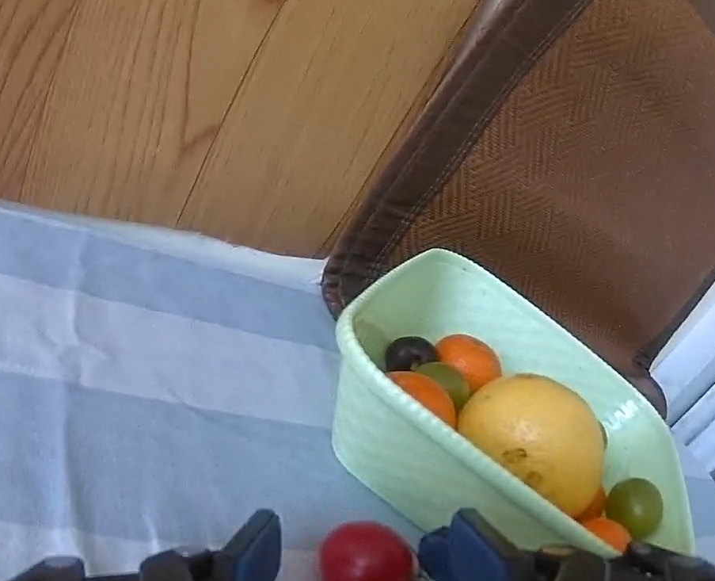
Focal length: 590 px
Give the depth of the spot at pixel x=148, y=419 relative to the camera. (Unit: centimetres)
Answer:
19.2
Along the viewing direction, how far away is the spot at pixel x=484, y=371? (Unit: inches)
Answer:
11.0
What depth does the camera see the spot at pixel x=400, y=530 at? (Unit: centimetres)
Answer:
20.5
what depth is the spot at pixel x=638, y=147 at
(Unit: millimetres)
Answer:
353
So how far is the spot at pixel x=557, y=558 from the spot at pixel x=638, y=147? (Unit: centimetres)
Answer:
32.9
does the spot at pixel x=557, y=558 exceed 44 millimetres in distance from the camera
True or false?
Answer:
True.
